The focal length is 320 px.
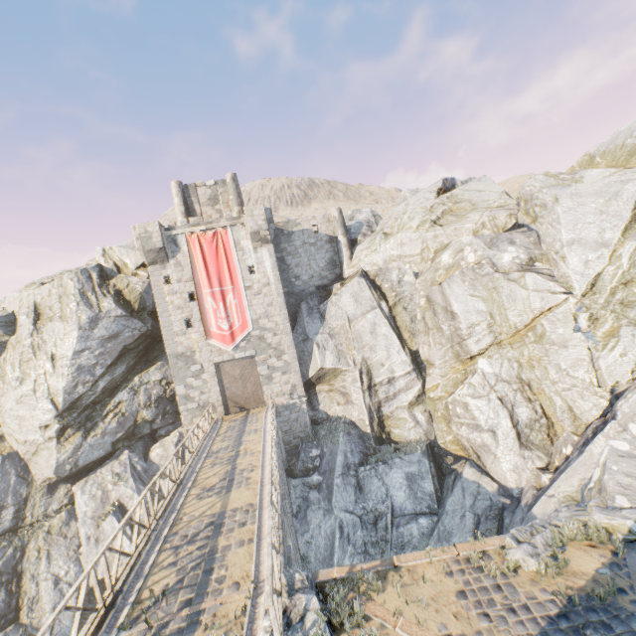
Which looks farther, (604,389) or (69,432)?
(69,432)

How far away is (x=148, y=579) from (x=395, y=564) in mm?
6444

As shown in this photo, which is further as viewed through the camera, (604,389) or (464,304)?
(464,304)

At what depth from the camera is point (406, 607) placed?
20.6 feet

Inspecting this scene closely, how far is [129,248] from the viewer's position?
26.7m

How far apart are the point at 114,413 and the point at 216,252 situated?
529 inches

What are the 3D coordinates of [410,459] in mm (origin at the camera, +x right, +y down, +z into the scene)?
(5625, 8572, 19250)

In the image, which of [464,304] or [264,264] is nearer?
[464,304]

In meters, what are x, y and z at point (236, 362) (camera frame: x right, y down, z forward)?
(-6.10, 3.29, 23.67)

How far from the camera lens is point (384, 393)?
73.5 ft

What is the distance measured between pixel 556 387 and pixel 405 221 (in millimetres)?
15776

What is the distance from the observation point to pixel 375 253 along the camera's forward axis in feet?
85.7

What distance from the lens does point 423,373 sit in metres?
21.8

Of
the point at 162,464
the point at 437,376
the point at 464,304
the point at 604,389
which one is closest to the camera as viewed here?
the point at 604,389

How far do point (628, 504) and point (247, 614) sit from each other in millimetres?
8790

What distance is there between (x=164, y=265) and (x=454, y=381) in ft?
69.5

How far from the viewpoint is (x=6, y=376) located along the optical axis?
76.1ft

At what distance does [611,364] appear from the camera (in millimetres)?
13602

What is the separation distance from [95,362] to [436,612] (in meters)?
24.1

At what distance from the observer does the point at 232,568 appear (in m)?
8.13

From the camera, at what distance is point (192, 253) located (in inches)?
907

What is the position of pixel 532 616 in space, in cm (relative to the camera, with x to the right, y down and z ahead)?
(379, 528, 562)

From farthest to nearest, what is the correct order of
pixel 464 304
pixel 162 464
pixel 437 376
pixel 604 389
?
pixel 162 464 → pixel 437 376 → pixel 464 304 → pixel 604 389
